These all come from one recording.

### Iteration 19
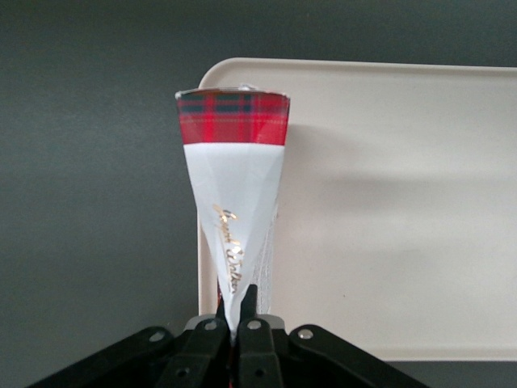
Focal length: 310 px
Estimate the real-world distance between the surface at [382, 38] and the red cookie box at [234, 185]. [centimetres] 21.4
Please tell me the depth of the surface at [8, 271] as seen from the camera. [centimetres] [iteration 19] 28.6
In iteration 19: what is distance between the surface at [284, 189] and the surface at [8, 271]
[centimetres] 26.3

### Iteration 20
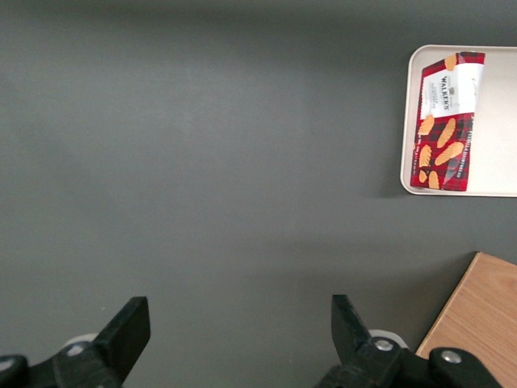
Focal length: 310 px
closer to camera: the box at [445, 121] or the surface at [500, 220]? box at [445, 121]
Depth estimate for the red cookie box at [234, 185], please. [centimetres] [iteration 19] 12.3
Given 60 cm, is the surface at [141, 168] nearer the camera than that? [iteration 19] yes
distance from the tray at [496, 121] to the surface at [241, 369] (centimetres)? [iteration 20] 68.4
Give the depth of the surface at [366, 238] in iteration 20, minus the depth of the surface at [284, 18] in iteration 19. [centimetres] 34.9
